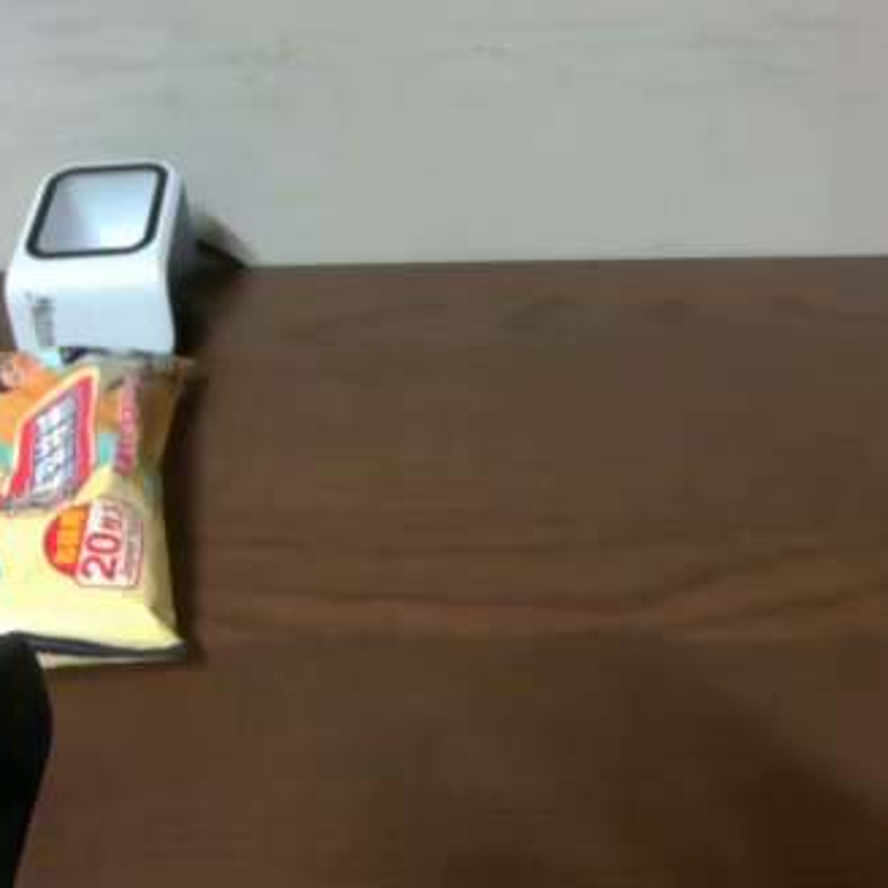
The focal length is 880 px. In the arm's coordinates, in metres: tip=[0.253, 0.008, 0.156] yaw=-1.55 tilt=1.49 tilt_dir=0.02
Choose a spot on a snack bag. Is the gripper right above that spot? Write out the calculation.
Snack bag: pixel (17, 548)
Going straight down, the gripper lands: below the picture
Offset right in the picture ≈ -0.166 m
Offset up in the picture ≈ 0.169 m
Picture right, in the arm's axes = (cos(yaw), sin(yaw)) = (cos(-1.55), sin(-1.55)) = (0.021, -1.000)
Picture up, in the arm's axes = (-sin(yaw), cos(yaw)) = (1.000, 0.021)
Move = offset right × picture right + offset up × picture up = -0.166 × (0.021, -1.000) + 0.169 × (1.000, 0.021) = (0.166, 0.170) m
Goal = tip + move = (0.253, 0.008) + (0.166, 0.170) = (0.419, 0.178) m
Distance to move = √(0.166² + 0.170²) = 0.238 m
Lined up (within 0.02 m)? 0.238 ≥ 0.02, so no
